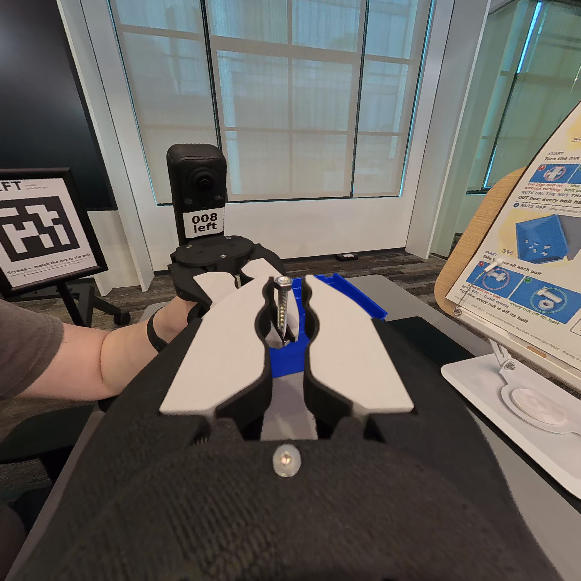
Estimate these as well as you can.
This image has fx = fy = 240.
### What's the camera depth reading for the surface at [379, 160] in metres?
3.0 m

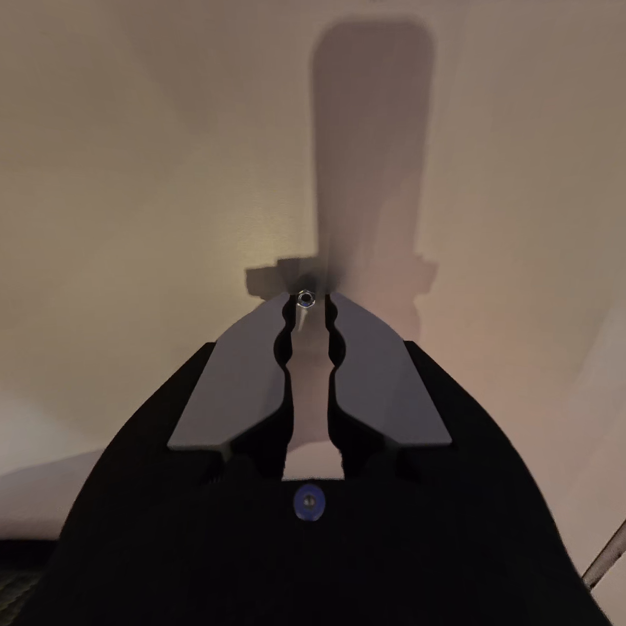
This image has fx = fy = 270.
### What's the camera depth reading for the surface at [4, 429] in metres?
0.2 m

